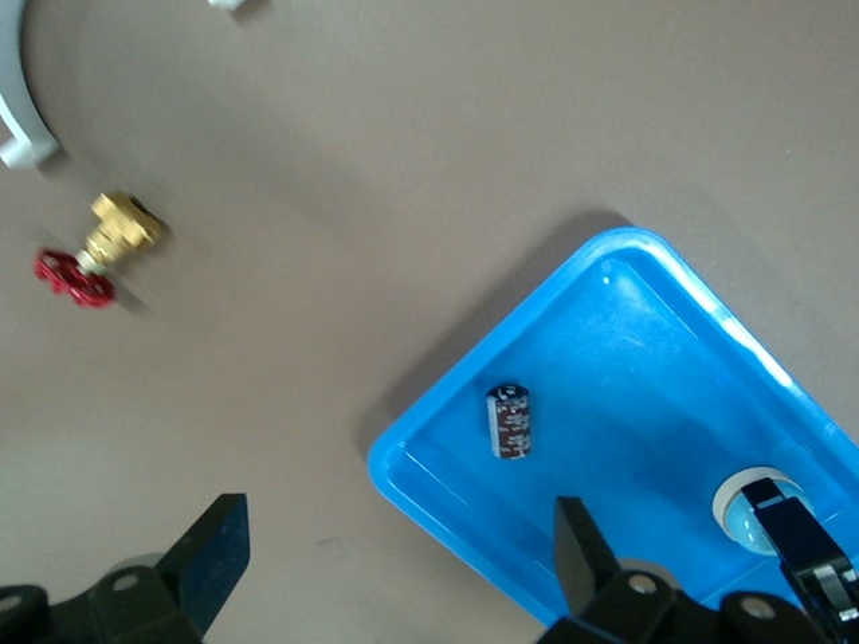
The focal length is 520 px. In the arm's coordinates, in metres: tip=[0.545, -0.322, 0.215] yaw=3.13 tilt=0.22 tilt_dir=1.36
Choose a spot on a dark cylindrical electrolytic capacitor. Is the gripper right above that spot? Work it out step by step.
Dark cylindrical electrolytic capacitor: pixel (508, 403)
Where the gripper would land: (432, 323)
Error right in the picture ~ 0.053 m
Error up in the picture ~ -0.047 m
Picture right, in the arm's axes = (cos(yaw), sin(yaw)) = (cos(3.13), sin(3.13)) = (-1.000, 0.012)
Picture up, in the arm's axes = (-sin(yaw), cos(yaw)) = (-0.012, -1.000)
Move = error right * picture right + error up * picture up = 0.053 * (-1.000, 0.012) + (-0.047) * (-0.012, -1.000) = (-0.052, 0.048) m
Goal = tip + move = (0.545, -0.322) + (-0.052, 0.048) = (0.493, -0.274) m
Distance to move = sqrt((-0.052)**2 + 0.048**2) = 0.071 m
Lined up (within 0.02 m)? 0.071 >= 0.02, so no
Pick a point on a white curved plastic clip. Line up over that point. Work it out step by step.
White curved plastic clip: pixel (31, 144)
Where the gripper would land: (432, 323)
Error right in the picture ~ -0.251 m
Error up in the picture ~ 0.127 m
Picture right, in the arm's axes = (cos(yaw), sin(yaw)) = (cos(3.13), sin(3.13)) = (-1.000, 0.012)
Picture up, in the arm's axes = (-sin(yaw), cos(yaw)) = (-0.012, -1.000)
Move = error right * picture right + error up * picture up = -0.251 * (-1.000, 0.012) + 0.127 * (-0.012, -1.000) = (0.249, -0.130) m
Goal = tip + move = (0.545, -0.322) + (0.249, -0.130) = (0.794, -0.452) m
Distance to move = sqrt(0.249**2 + (-0.130)**2) = 0.281 m
Lined up to begin with (within 0.02 m)? 0.281 >= 0.02, so no
